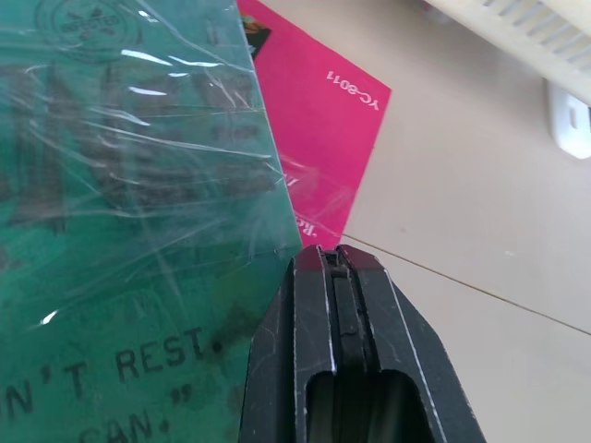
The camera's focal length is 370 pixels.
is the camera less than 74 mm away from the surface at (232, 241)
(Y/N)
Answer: N.
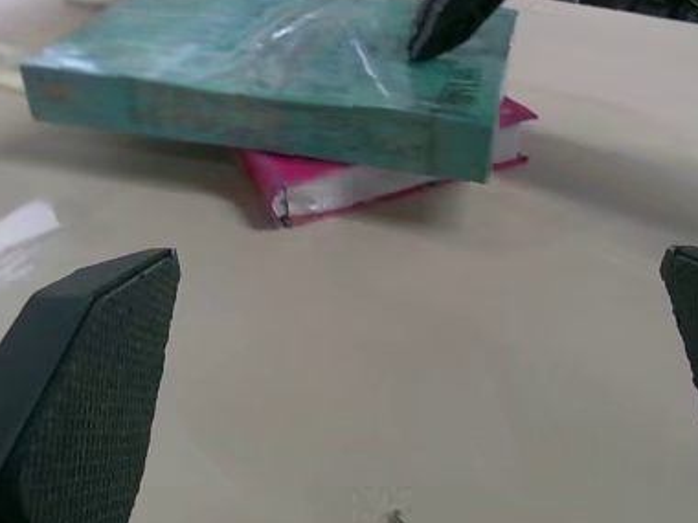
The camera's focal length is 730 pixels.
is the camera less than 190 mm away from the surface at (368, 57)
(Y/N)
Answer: N.
